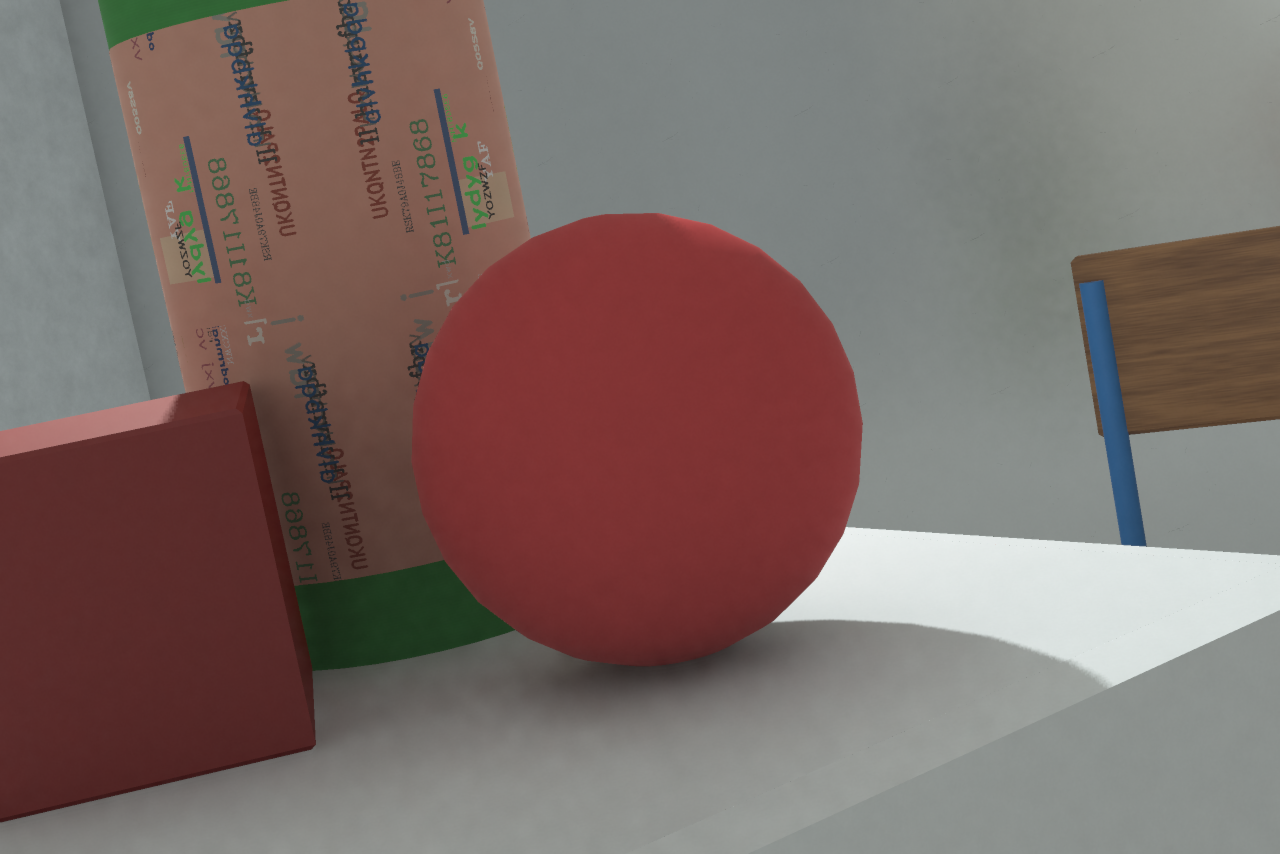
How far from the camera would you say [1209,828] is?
0.252 meters

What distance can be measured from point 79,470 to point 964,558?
141 mm

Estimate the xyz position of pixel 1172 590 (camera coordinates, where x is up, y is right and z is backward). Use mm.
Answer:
(-23, 76, -282)

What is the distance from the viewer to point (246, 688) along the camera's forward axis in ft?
0.927

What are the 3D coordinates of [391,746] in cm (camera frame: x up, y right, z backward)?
(-4.5, -3.5, -27.9)

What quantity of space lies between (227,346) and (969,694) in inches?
5.63

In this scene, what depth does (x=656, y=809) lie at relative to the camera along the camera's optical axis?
0.231 meters

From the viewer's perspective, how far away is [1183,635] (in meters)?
0.257

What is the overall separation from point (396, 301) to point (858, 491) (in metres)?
3.755

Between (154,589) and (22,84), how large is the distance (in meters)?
4.582

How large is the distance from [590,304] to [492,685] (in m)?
0.068

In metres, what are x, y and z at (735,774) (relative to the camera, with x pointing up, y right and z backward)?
(-0.042, 0.011, -0.238)

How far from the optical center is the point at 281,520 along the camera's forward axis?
13.05 inches

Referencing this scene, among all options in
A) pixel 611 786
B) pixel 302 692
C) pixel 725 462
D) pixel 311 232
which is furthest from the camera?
pixel 311 232

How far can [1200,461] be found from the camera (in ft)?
12.196

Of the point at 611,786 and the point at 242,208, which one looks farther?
the point at 242,208

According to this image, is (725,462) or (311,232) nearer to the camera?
(725,462)

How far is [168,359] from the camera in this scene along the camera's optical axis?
479.1 centimetres

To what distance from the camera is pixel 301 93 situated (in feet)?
1.044

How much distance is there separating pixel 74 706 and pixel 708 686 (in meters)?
0.089

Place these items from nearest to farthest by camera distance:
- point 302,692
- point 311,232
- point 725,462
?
point 725,462, point 302,692, point 311,232

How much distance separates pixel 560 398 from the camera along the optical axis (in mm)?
263
